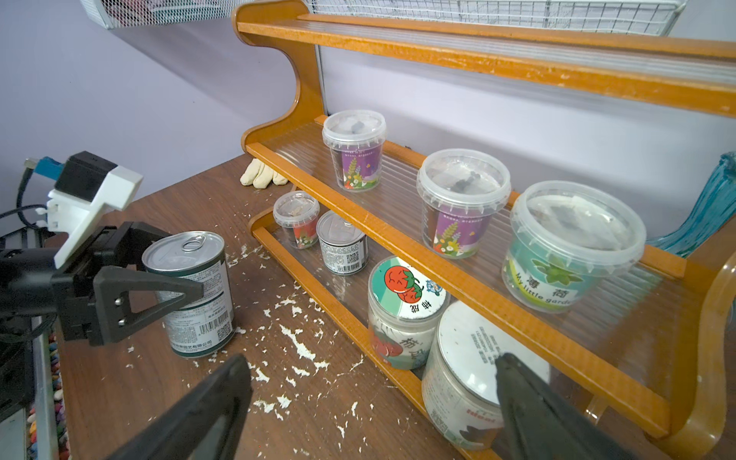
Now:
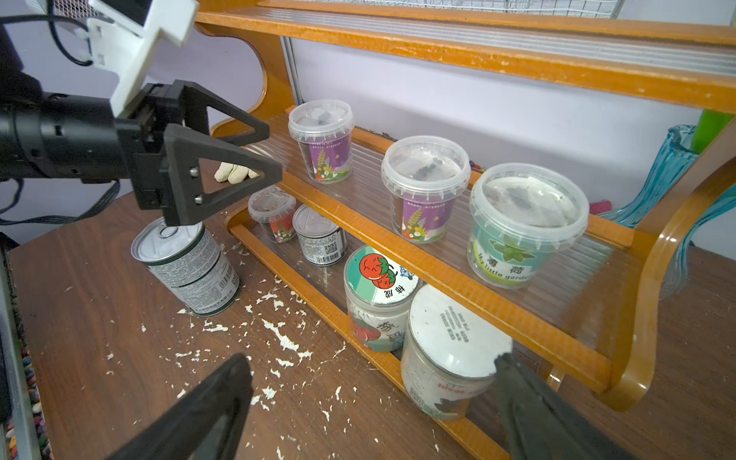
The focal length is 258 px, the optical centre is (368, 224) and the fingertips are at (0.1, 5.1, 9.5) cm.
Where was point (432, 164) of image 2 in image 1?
[470, 178]
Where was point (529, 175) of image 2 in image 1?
[575, 194]
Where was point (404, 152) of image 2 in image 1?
[440, 165]
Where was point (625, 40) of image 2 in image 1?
[690, 59]
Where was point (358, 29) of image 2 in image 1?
[403, 41]
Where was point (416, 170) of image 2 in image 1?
[453, 183]
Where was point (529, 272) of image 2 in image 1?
[573, 296]
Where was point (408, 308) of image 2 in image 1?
[434, 325]
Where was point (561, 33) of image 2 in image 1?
[616, 50]
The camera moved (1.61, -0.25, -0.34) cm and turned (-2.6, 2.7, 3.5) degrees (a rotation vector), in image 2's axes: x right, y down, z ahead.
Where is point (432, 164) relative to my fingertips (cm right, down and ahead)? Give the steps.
Match in image 1: (470, 178)
Lens distortion: small
Corrected for the turn = (470, 178) rotated by (2.6, -2.7, -3.5) degrees = (454, 161)
Parallax in x = 454 - 432 = 22 px
Pixels from centre = 454 - 368 = 86 px
Depth = (focal length * move right - pixels from centre * move ahead) / parallax = (258 * 1.61 - 86 * (-0.34)) / 22 = (415.38 - (-29.24)) / 22 = 444.62 / 22 = 20.2 cm
Right of the camera ~ 5.0 cm
Down from the camera ~ -4.4 cm
From the fingertips = (right, down, depth) - fingertips = (5.0, -4.4, 20.2) - (0.1, 5.1, 9.5) = (4.9, -9.5, 10.7) cm
Is that point where the fingertips would close? no
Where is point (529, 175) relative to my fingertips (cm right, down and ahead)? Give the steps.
Match in image 1: (575, 194)
Lens distortion: small
Corrected for the turn = (575, 194) rotated by (2.6, -2.7, -3.5) degrees = (555, 171)
Parallax in x = 555 - 529 = 26 px
Pixels from centre = 555 - 368 = 187 px
Depth = (focal length * move right - pixels from centre * move ahead) / parallax = (258 * 1.61 - 187 * (-0.34)) / 26 = (415.38 - (-63.58)) / 26 = 478.96 / 26 = 18.4 cm
Right of the camera ~ 11.5 cm
Down from the camera ~ -3.3 cm
From the fingertips = (right, down, depth) - fingertips = (11.5, -3.3, 18.4) - (0.1, 5.1, 9.5) = (11.4, -8.4, 8.9) cm
Is that point where the fingertips would close? no
